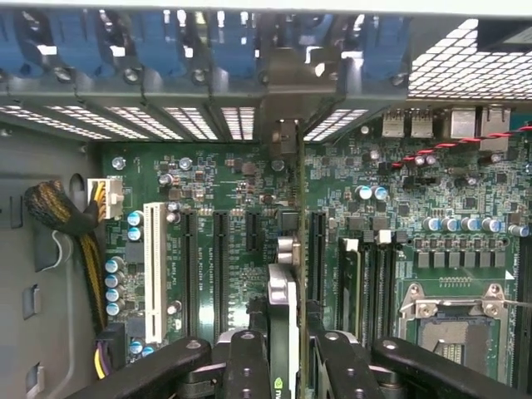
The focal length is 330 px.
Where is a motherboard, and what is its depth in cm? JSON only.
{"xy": [436, 220], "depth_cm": 20.9}
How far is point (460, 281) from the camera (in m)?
0.220
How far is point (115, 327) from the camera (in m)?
0.205
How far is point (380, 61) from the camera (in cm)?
9.1
